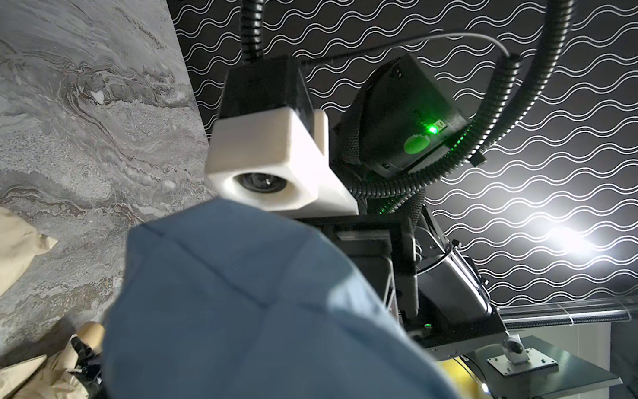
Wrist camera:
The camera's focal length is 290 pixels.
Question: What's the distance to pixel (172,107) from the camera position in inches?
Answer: 20.9 inches.

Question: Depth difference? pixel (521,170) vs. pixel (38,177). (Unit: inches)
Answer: 17.0 inches.

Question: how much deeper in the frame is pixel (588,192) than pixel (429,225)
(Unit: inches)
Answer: 16.8 inches.

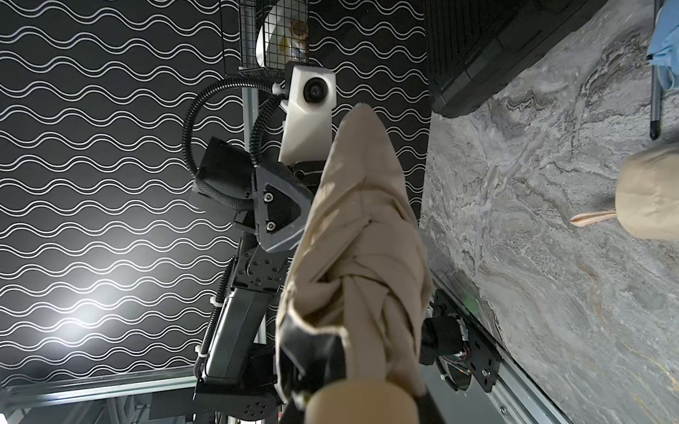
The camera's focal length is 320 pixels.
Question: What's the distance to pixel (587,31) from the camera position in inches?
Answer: 12.7 inches.

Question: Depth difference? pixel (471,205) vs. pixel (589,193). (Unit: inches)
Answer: 8.6 inches.

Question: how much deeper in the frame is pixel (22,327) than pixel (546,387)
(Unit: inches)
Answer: 13.3 inches.

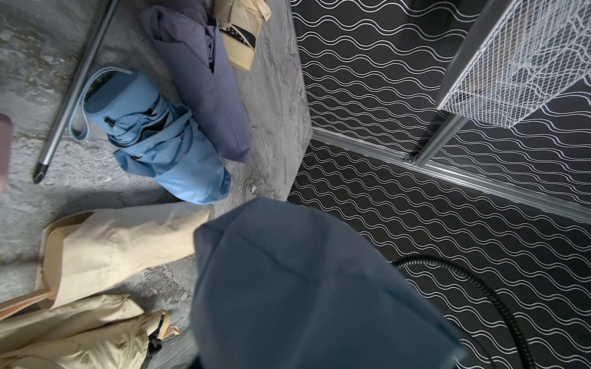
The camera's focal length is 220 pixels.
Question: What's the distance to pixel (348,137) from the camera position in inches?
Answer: 33.3 inches.

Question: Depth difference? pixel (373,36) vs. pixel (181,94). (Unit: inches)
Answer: 8.4 inches.

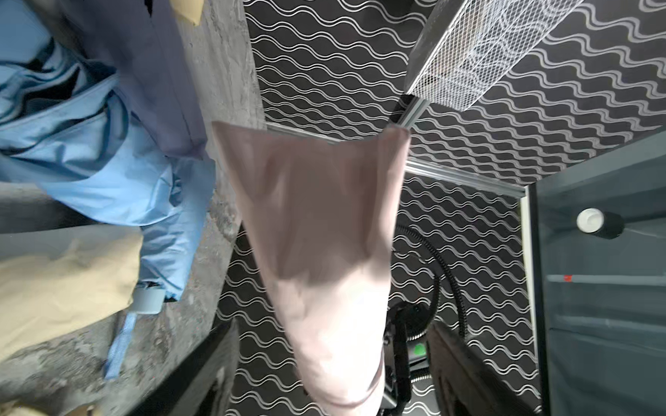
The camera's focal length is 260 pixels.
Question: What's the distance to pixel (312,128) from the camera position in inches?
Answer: 32.4 inches.

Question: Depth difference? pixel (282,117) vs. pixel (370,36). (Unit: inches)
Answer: 11.8 inches.

